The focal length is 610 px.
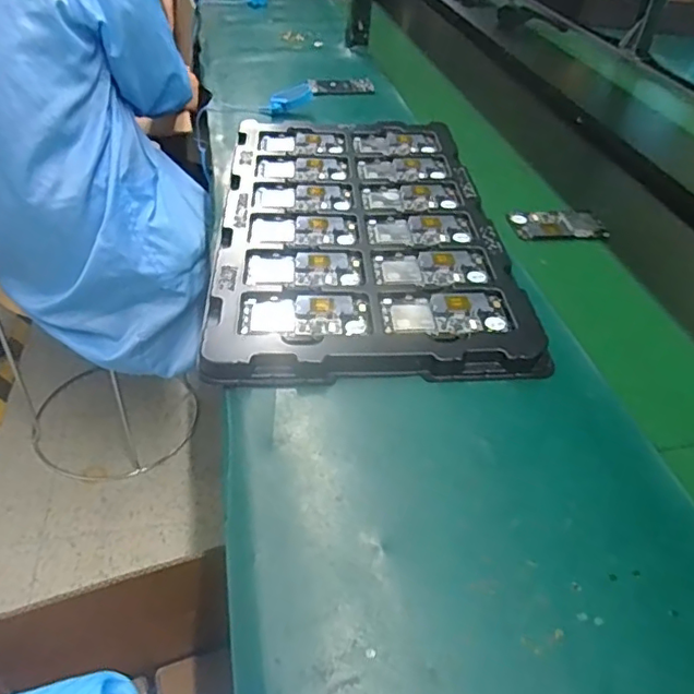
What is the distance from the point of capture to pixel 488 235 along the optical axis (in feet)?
2.369

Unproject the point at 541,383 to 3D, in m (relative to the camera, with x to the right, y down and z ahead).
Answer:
(0.181, 0.034, 0.563)

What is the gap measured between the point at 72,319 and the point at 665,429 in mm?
876

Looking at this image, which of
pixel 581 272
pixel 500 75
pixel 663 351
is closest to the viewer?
pixel 663 351

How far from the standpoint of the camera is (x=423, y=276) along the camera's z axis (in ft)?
2.196

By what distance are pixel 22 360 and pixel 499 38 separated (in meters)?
1.503

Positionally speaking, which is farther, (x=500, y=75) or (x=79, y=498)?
(x=500, y=75)

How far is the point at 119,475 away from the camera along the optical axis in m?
1.312

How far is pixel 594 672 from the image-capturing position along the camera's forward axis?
38.0 centimetres

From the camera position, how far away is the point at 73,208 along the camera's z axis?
0.925m

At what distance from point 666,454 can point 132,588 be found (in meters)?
0.796

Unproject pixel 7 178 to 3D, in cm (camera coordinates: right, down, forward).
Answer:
(-49.4, -24.5, 88.3)

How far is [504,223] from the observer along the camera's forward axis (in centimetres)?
79.0

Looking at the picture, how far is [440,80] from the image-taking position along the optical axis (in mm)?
1209

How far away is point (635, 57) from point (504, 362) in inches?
47.52

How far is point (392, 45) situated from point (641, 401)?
1022 mm

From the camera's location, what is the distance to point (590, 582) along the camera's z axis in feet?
1.387

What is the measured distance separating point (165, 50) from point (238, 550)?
0.891 m

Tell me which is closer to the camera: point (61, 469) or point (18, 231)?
point (18, 231)

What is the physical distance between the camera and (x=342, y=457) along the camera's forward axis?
500mm

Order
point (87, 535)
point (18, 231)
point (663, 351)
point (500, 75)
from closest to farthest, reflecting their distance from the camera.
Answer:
1. point (663, 351)
2. point (18, 231)
3. point (87, 535)
4. point (500, 75)

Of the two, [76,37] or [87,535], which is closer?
[76,37]

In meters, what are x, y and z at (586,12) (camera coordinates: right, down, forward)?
(0.656, -0.916, 1.663)
